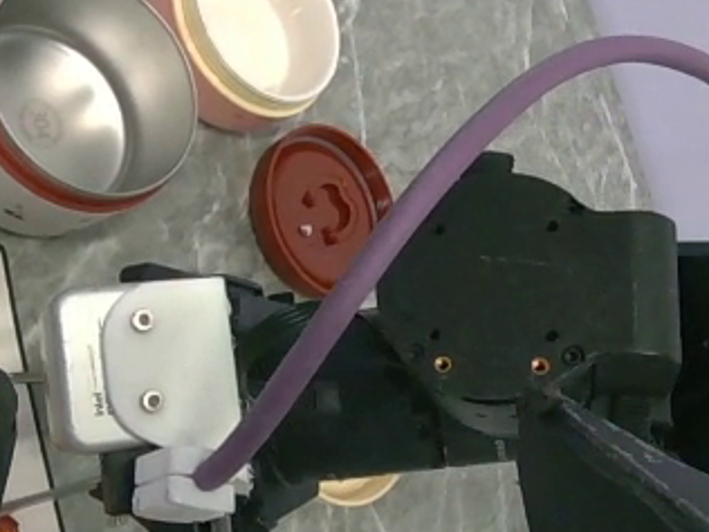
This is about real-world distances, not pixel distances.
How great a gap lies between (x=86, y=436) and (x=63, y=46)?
297 mm

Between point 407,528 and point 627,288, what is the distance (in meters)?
0.43

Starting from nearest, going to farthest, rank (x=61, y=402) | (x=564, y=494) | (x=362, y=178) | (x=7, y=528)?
1. (x=564, y=494)
2. (x=61, y=402)
3. (x=7, y=528)
4. (x=362, y=178)

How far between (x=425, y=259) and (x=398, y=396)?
2.91 inches

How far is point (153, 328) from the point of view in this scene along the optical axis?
0.21 meters

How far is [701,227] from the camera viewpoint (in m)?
0.97

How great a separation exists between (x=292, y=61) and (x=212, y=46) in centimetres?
9.7

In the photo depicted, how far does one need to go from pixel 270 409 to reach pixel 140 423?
0.04 m

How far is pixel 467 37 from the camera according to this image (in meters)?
0.76

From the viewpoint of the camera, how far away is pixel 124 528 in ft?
1.47

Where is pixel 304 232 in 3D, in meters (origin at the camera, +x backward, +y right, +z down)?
(-0.568, -0.033, -0.021)

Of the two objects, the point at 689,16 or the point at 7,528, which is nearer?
the point at 7,528

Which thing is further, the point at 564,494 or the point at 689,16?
the point at 689,16

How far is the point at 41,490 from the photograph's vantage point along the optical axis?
0.40 m

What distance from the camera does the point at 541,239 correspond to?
0.680 ft

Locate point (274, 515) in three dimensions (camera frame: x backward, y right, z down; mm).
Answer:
(-279, -26, 80)

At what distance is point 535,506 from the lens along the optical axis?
0.14 m

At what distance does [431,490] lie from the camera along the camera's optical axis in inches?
24.32

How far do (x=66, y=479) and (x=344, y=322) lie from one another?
0.30 metres

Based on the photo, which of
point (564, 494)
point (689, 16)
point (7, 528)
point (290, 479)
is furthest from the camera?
point (689, 16)

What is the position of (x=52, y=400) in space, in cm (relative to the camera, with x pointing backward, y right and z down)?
(-20.9, -7.4, 3.3)

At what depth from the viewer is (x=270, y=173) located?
546mm

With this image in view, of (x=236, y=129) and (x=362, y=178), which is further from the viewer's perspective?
(x=362, y=178)
